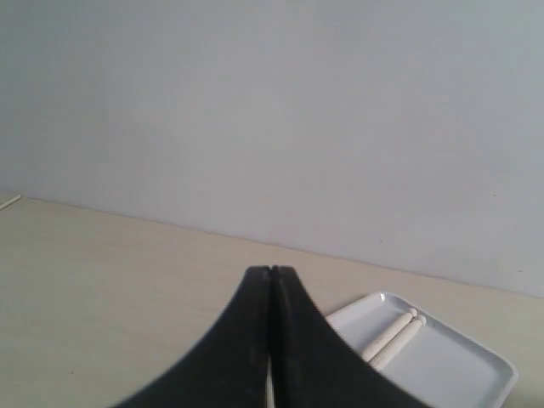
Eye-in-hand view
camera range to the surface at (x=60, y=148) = 671 millimetres
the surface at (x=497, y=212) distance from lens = 693 millimetres
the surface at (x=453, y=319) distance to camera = 612 millimetres
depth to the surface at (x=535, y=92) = 621 millimetres
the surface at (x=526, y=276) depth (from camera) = 734 millimetres
